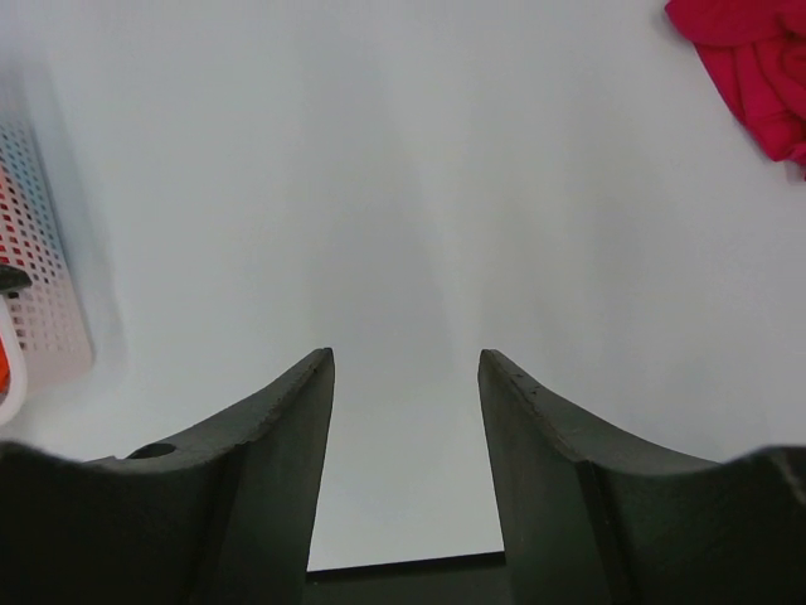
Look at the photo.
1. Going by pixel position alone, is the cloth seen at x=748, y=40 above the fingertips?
Yes.
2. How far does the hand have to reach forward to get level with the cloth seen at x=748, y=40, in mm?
I'd say 268 millimeters.
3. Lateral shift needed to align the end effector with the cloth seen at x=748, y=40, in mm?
Best guess: 233 millimeters to the right.
